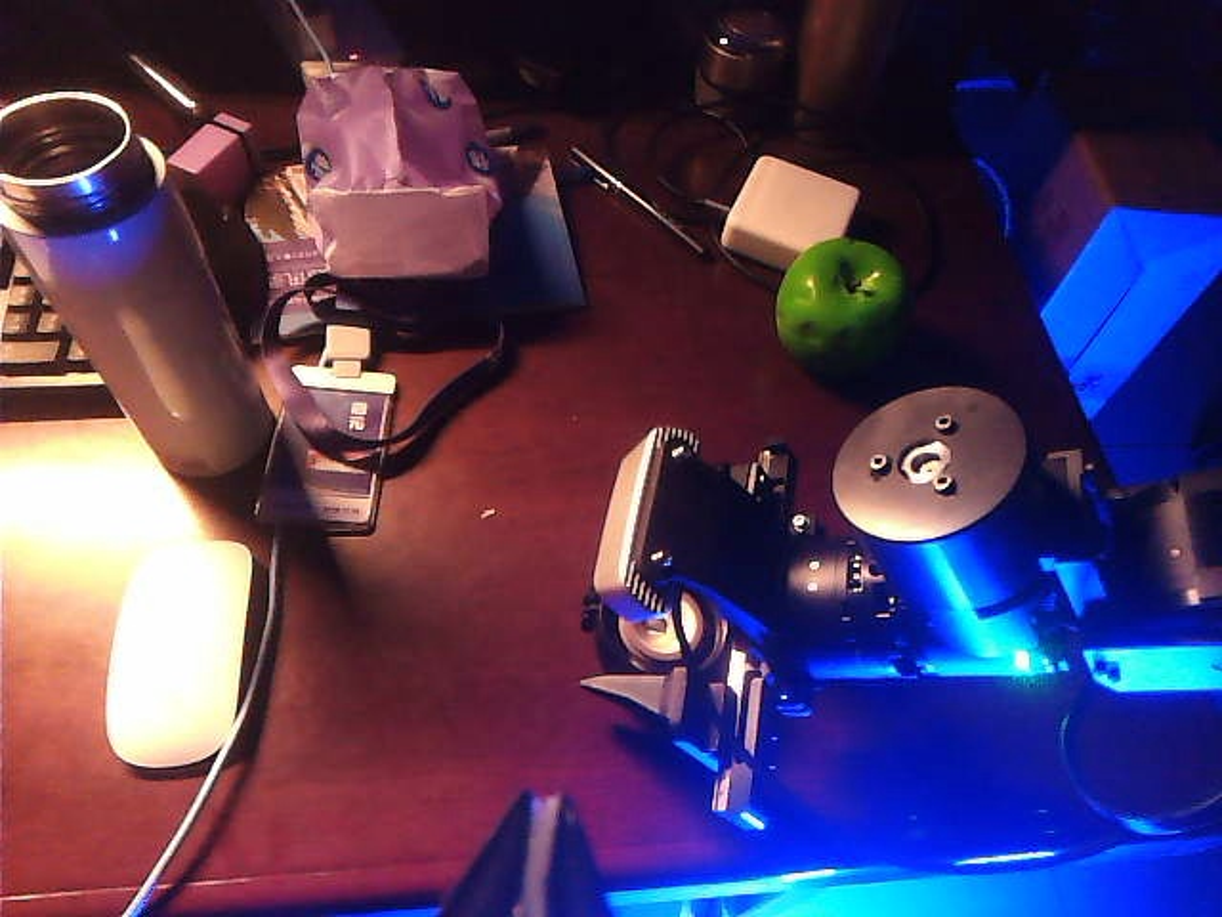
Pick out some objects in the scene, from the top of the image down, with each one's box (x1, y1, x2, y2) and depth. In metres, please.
pen: [126, 53, 214, 126]; 0.631 m
pink tissue pack: [298, 65, 500, 279]; 0.493 m
metal thermos bottle: [0, 92, 271, 476]; 0.332 m
cardboard box: [1022, 132, 1222, 483]; 0.652 m
white power adapter: [722, 155, 859, 271]; 0.596 m
green apple: [775, 237, 907, 376]; 0.504 m
keyboard: [0, 243, 105, 395]; 0.486 m
ID badge with lanyard: [256, 275, 508, 535]; 0.488 m
white computer mouse: [105, 541, 254, 768]; 0.408 m

